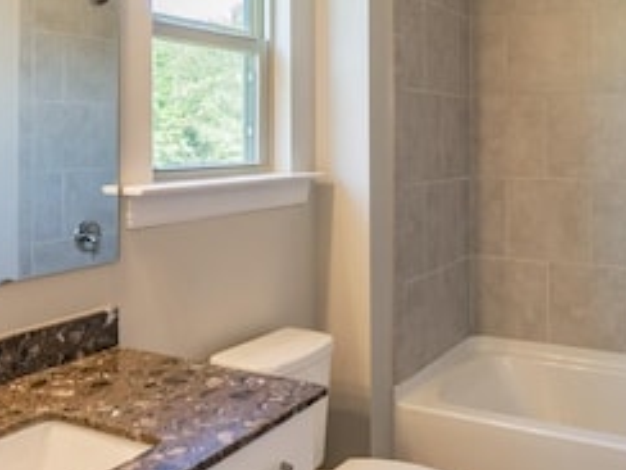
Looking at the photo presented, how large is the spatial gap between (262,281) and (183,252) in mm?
341

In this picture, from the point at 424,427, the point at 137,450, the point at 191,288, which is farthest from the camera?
the point at 424,427

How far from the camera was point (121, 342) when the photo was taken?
1753mm

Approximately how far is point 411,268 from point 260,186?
2.49ft

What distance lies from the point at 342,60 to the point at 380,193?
45cm

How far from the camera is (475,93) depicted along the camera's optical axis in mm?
2965

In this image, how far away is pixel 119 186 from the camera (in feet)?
5.51

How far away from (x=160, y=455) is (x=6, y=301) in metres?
0.55

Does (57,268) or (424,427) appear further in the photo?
(424,427)

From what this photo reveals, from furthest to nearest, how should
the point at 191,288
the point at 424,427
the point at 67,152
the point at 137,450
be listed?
the point at 424,427, the point at 191,288, the point at 67,152, the point at 137,450

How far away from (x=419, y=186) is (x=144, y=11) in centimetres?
124

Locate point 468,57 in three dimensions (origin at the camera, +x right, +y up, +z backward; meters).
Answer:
(0.66, 0.76, -2.90)

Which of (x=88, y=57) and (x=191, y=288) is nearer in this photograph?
(x=88, y=57)

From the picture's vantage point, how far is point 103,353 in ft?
5.54

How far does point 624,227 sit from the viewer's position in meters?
2.74

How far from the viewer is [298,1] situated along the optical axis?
2.23 meters

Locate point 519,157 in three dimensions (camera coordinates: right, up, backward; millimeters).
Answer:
(871, 332, -2909)

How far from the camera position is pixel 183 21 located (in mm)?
1945

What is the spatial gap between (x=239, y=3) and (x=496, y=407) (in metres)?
1.82

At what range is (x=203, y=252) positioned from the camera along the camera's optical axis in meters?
1.96

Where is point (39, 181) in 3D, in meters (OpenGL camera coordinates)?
(-0.56, 0.12, -1.52)

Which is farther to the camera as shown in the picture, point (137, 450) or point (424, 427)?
point (424, 427)

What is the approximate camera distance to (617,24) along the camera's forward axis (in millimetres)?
2622
